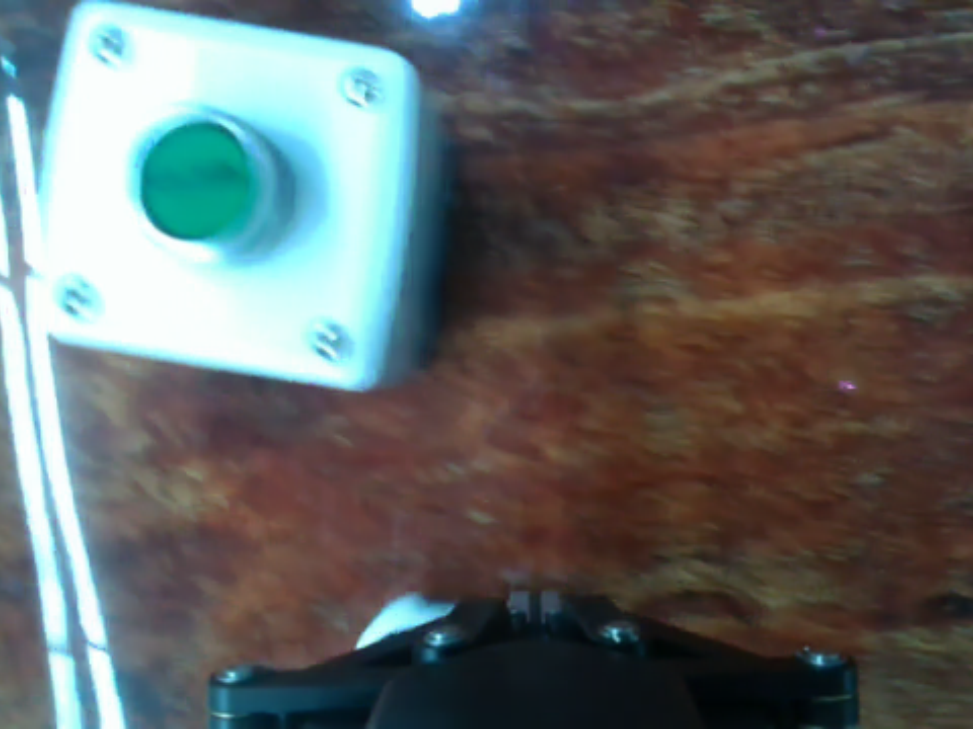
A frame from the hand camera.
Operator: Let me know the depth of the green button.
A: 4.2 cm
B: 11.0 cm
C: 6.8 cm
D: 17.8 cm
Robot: D
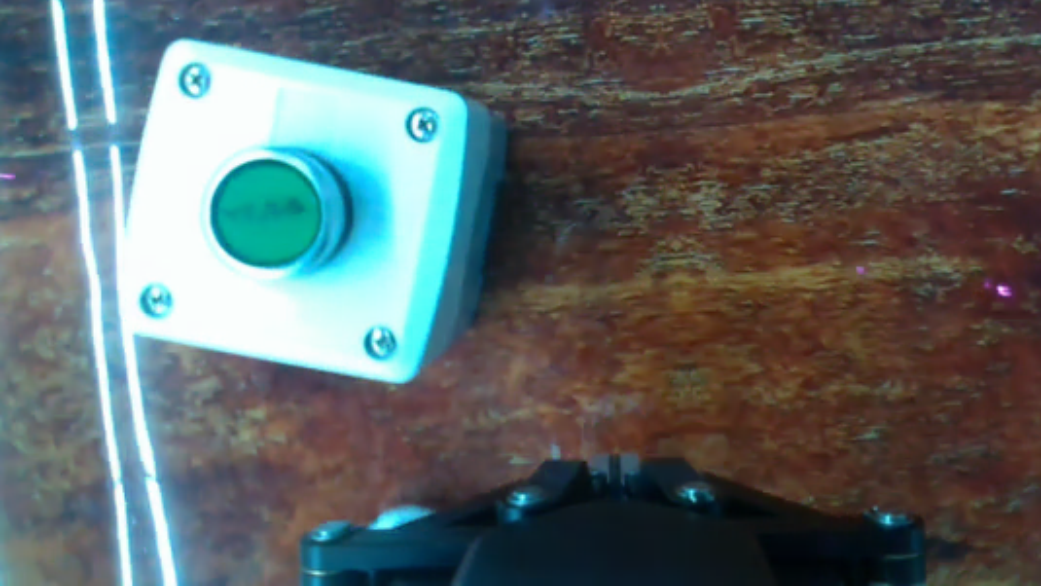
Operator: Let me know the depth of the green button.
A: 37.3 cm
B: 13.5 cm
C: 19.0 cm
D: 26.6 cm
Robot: C
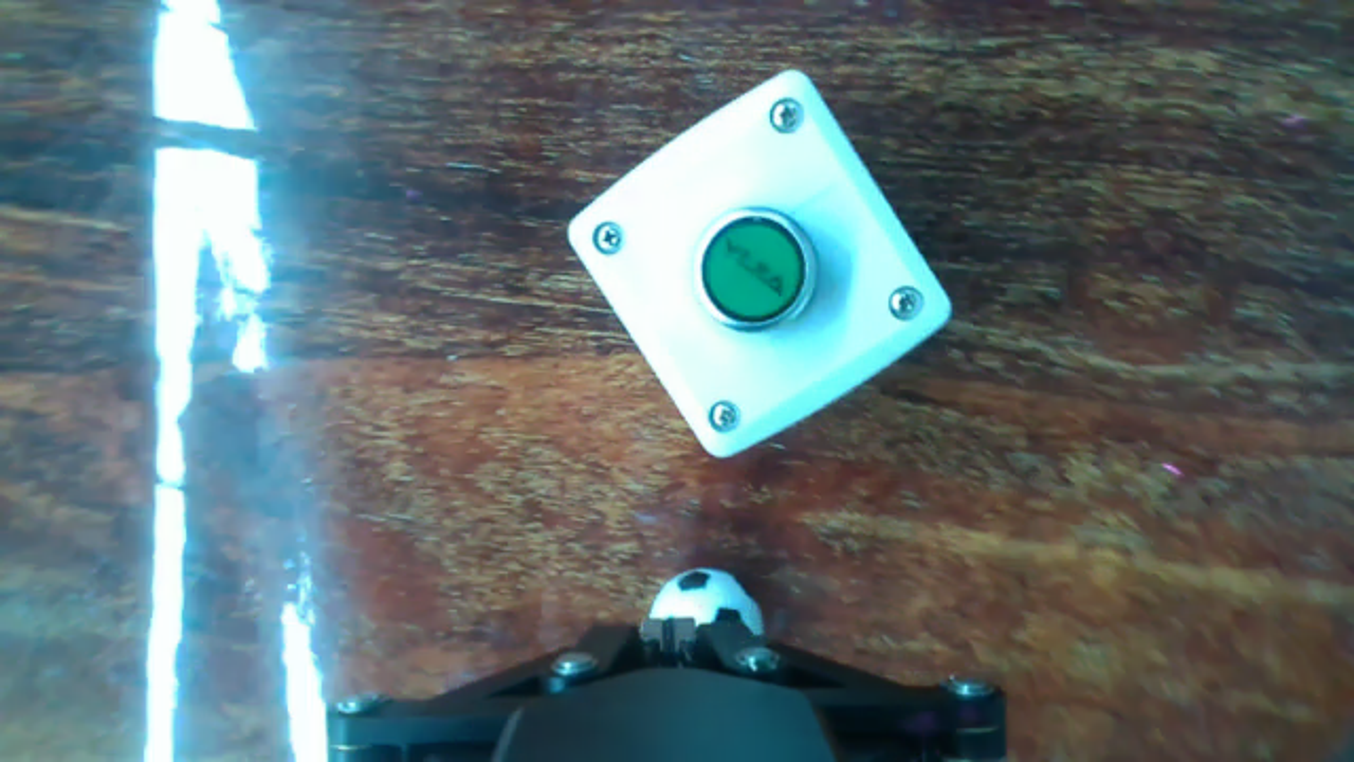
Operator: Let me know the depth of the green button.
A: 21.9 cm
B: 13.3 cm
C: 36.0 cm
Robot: A
